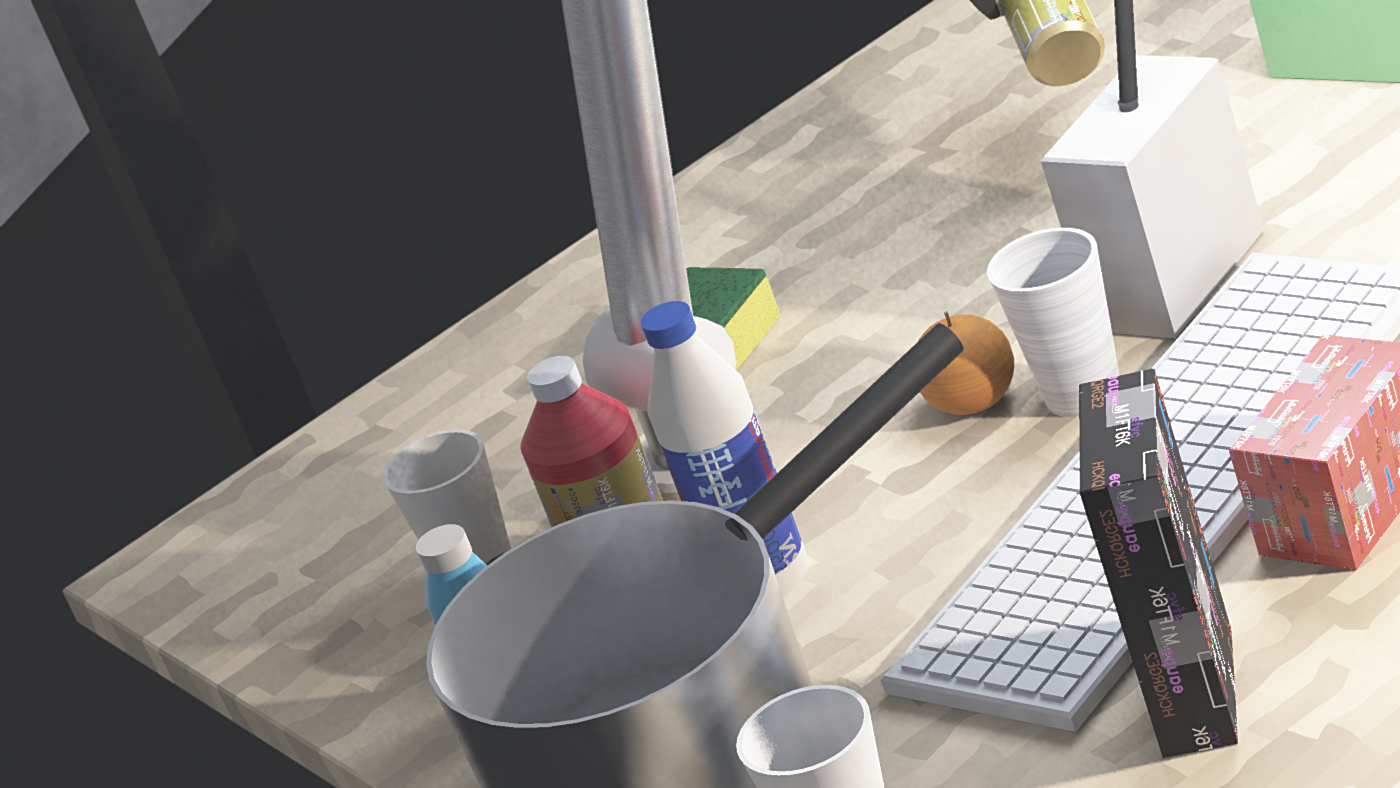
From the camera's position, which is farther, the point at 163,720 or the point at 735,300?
the point at 163,720

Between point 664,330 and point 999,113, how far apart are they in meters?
0.572

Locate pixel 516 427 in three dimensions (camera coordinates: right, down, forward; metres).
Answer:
(-0.122, 0.022, 2.505)

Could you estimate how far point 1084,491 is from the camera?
1.917 metres

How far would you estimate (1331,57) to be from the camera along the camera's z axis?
253.9 cm

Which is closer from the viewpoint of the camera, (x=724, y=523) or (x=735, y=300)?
(x=724, y=523)

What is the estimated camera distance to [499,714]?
216.8 cm

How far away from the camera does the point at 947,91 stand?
2.711 metres

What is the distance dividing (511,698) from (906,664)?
234mm

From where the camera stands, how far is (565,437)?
2246 millimetres

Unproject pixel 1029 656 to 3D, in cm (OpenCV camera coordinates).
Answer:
(18.3, 14.6, 209.0)

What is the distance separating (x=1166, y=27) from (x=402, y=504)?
716 mm

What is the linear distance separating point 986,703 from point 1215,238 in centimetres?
43.0

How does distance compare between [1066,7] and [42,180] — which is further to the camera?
[42,180]

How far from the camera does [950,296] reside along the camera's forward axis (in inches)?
97.33

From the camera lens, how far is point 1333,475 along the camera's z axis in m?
2.060

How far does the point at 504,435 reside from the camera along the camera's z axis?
2.501 meters
